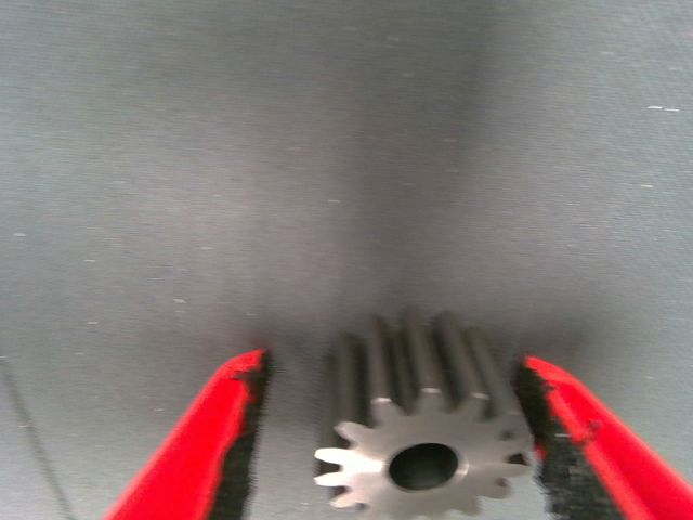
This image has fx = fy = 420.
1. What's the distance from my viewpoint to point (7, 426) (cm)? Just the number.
11.0
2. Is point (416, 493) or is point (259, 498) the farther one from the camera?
point (259, 498)
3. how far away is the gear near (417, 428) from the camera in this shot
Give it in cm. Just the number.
7.5
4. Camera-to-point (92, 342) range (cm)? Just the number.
9.7
